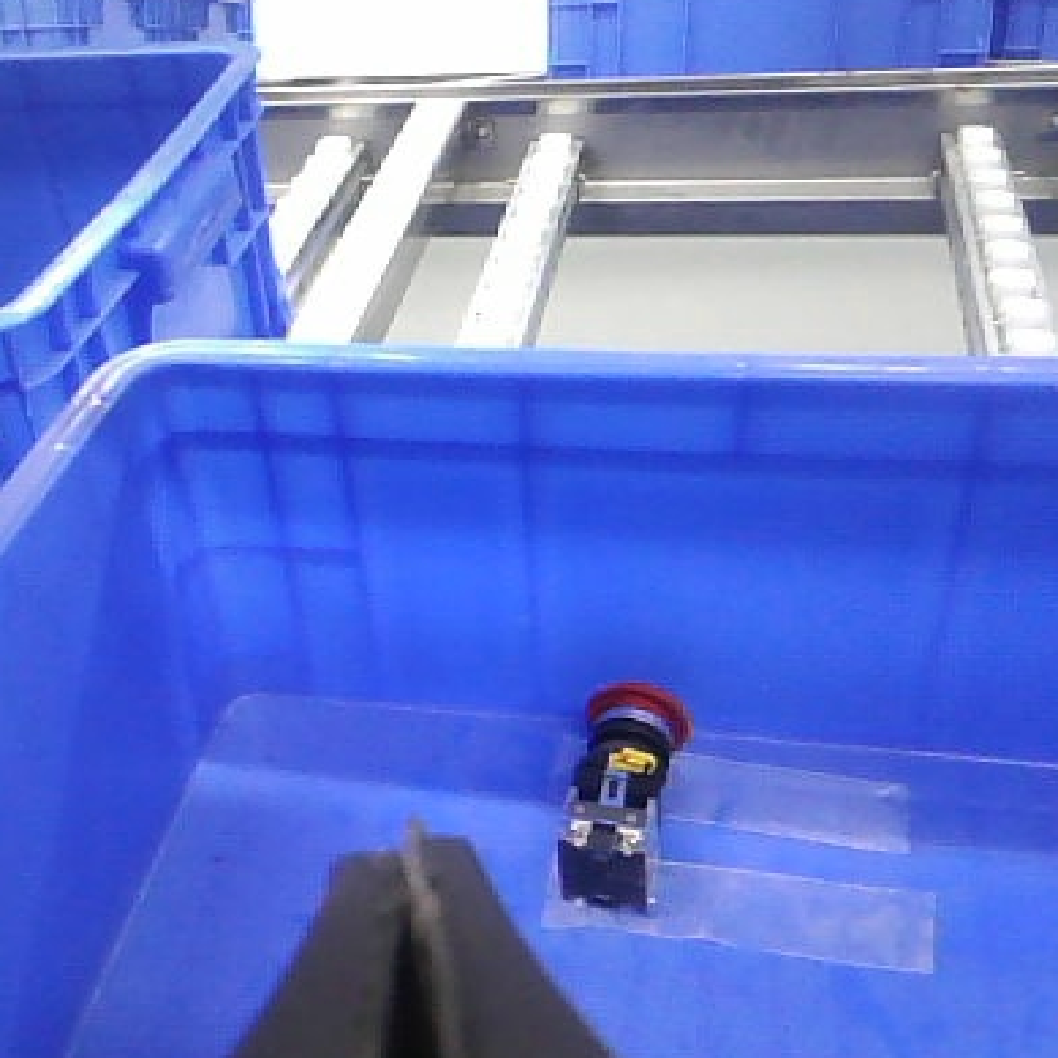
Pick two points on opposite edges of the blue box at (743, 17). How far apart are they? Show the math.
Actual size ≈ 41.6 cm
Edges: (550, 17), (991, 17)
Apparent size = 991 - 550 = 441 px
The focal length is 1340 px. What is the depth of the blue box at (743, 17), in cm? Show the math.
Distance from the camera = focal length × actual size / apparent size = 1340 × 41.6 / 441 = 126.4 cm
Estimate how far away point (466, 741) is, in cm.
52.3
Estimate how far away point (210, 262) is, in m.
0.671
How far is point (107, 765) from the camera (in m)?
0.453
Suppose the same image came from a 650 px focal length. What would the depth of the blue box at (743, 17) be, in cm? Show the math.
Distance from the camera = focal length × actual size / apparent size = 650 × 41.6 / 441 = 61.3 cm
